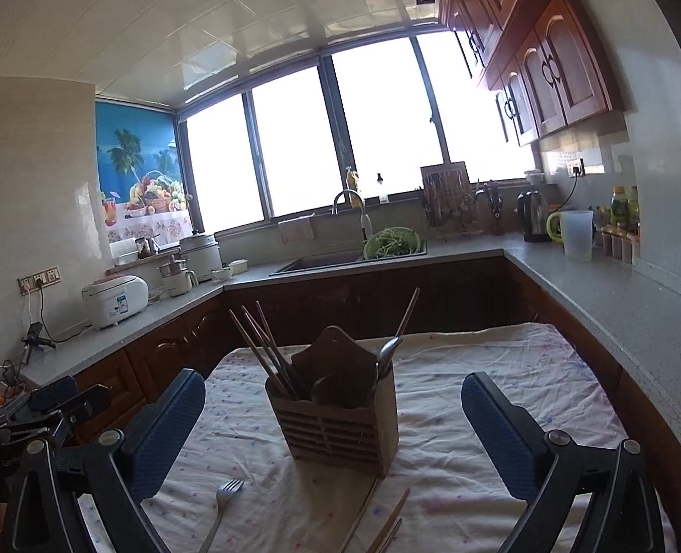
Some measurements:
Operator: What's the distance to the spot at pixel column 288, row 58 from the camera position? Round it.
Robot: 1.89 m
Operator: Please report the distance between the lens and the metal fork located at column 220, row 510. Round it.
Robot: 0.29 m
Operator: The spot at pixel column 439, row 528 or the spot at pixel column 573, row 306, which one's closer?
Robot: the spot at pixel column 439, row 528
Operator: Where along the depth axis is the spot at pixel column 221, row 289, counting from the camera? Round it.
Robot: 1.59 m
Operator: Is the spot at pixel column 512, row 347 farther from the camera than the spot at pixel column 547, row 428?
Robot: yes
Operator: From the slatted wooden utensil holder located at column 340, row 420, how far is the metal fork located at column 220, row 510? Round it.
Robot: 0.21 m
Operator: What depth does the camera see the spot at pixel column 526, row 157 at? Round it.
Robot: 1.67 m
